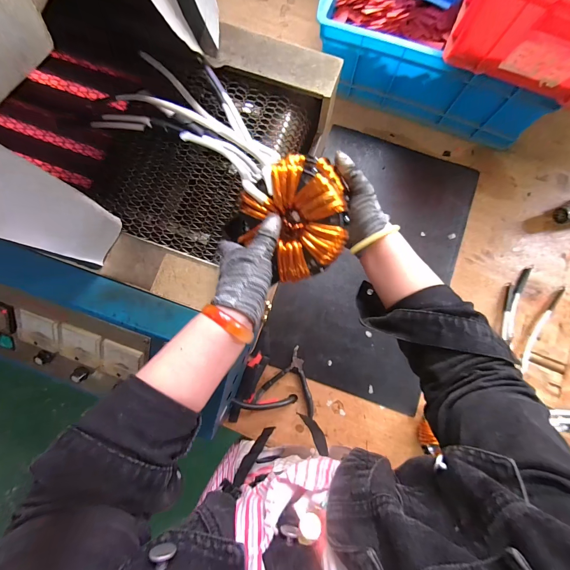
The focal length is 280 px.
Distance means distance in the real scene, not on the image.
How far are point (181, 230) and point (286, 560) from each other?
40.9 centimetres

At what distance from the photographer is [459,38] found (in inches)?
18.47

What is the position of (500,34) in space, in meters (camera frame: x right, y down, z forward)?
(0.336, -0.389, 0.438)

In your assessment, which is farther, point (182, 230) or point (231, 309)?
point (182, 230)

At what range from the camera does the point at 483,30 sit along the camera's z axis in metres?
0.444

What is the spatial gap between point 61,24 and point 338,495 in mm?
848

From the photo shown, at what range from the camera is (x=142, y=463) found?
242 millimetres

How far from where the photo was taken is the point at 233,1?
0.731 metres

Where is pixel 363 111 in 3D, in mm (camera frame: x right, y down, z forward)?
(189, -420, 683)

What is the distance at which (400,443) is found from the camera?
1.942 ft

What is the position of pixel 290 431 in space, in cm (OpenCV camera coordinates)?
(1.2, 31.0, 59.5)

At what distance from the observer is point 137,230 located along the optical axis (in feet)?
1.455

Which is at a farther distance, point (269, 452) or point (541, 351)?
point (541, 351)

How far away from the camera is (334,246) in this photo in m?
0.321

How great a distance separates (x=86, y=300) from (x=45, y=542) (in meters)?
0.281

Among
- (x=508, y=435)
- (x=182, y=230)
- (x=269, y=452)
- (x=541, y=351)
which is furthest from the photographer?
(x=541, y=351)

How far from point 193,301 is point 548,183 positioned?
81.6 centimetres

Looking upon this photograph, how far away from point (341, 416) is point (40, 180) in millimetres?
617

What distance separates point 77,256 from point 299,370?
440mm

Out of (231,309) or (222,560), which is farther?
(231,309)

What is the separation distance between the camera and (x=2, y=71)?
0.205m

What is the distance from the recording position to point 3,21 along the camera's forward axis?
193 millimetres

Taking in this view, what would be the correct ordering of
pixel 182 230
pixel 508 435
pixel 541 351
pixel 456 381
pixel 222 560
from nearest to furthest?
pixel 222 560 < pixel 508 435 < pixel 456 381 < pixel 182 230 < pixel 541 351
